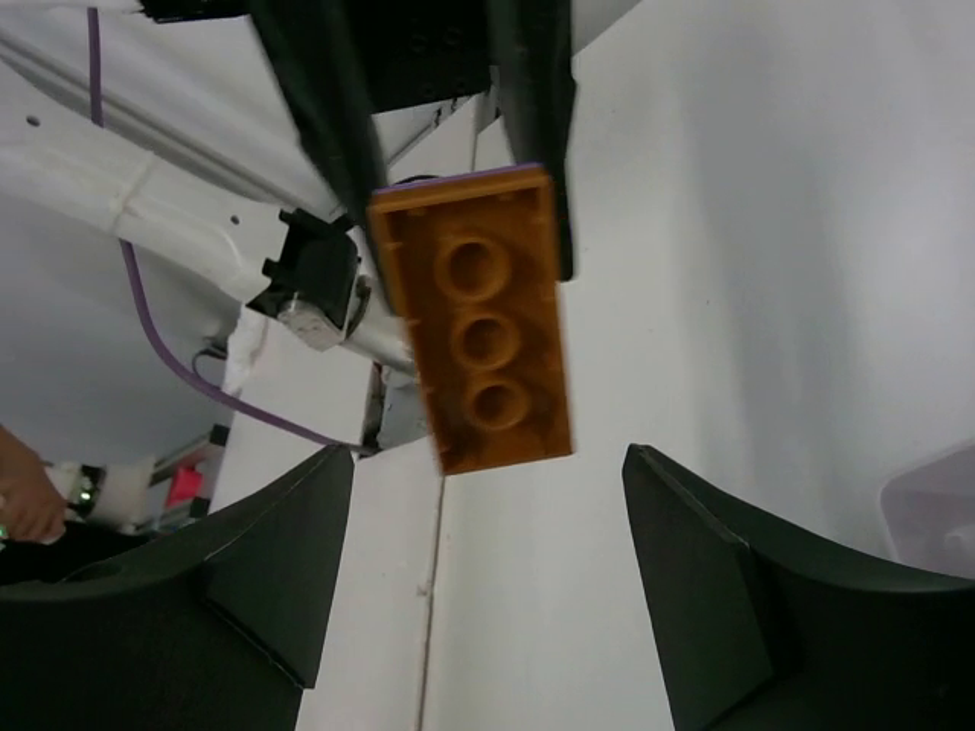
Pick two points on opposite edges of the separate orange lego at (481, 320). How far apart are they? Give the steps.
True span ≈ 3.0 cm
Edge pixels: (409, 332), (558, 309)
Apparent span = √((558 - 409)² + (332 - 309)²) = 151 px
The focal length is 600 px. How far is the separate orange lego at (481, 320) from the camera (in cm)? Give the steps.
Distance from the camera = focal length · true span / apparent span = 600 · 3.0 / 151 = 11.9 cm
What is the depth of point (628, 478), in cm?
14.9
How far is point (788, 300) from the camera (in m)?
0.311
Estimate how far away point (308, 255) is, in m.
0.453
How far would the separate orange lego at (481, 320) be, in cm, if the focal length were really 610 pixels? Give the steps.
Distance from the camera = focal length · true span / apparent span = 610 · 3.0 / 151 = 12.1 cm
